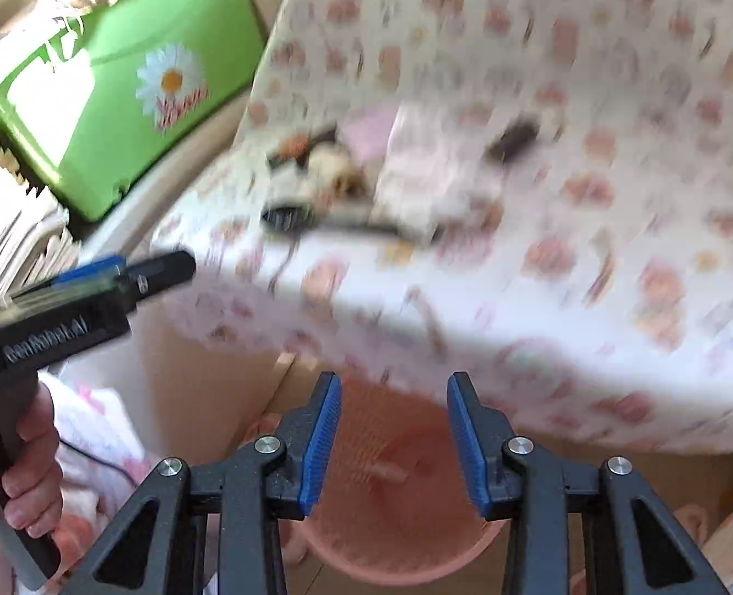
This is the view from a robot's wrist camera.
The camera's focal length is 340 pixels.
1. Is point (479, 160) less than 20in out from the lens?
yep
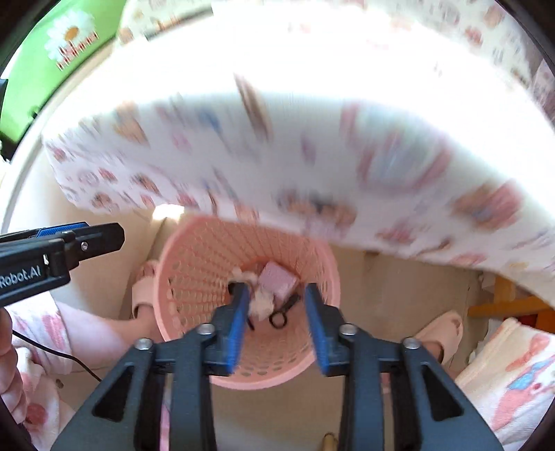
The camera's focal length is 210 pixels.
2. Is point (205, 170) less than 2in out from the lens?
nope
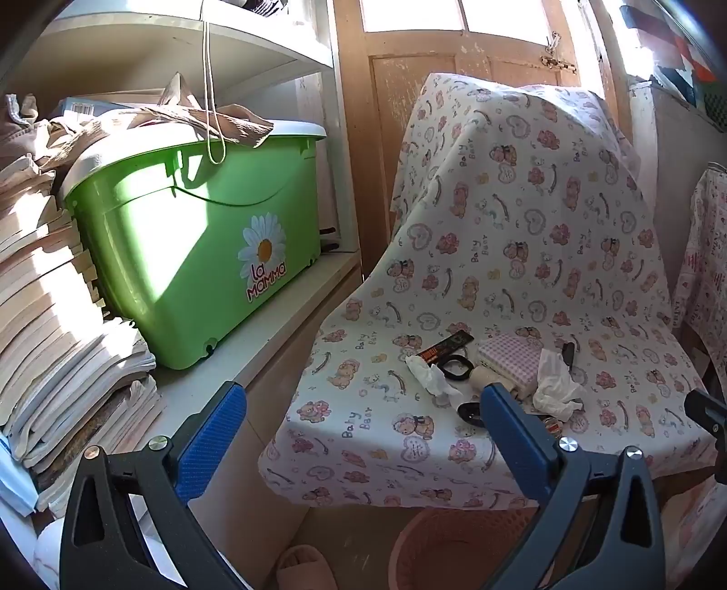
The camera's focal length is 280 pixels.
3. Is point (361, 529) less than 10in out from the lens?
nope
